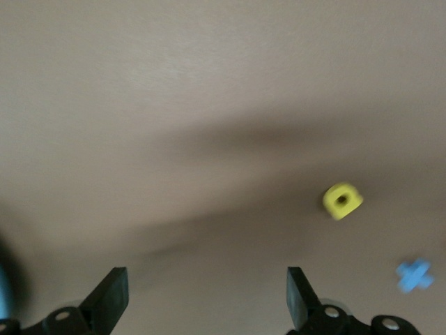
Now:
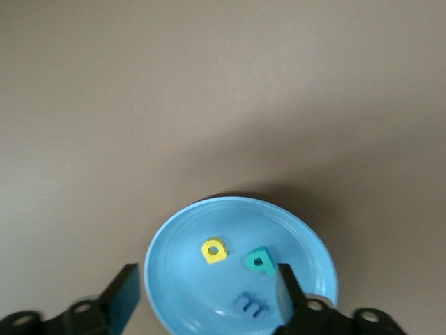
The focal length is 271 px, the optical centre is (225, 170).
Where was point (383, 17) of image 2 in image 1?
[49, 12]
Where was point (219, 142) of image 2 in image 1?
out of view
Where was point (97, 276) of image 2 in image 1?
out of view
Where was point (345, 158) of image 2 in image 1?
[26, 165]
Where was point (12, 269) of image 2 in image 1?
out of view
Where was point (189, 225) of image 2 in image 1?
out of view
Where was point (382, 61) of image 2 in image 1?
[53, 63]
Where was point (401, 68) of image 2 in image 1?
[74, 75]
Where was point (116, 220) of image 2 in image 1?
out of view
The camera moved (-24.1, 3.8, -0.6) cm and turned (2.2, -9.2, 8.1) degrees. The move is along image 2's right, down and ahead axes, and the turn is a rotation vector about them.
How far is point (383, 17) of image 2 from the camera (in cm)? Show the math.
Same point in image 1: (49, 12)
Lens distortion: small
Without the rotation = (49, 12) rotated by (-2.2, 9.2, -8.1) degrees = (91, 59)
Disparity in x = 91 - 383 = -292 px
Pixels from centre = 91 - 225 = -134 px
Depth = (focal length * move right - pixels from centre * move ahead) / disparity = (271 * (-24.1) - (-134) * (-0.6)) / (-292) = (-6531.1 - 80.4) / (-292) = -6611.5 / (-292) = 22.6 cm
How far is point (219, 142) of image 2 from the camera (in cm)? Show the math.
Same point in image 1: out of view, so can't triangulate
Depth ≈ 26.7 cm
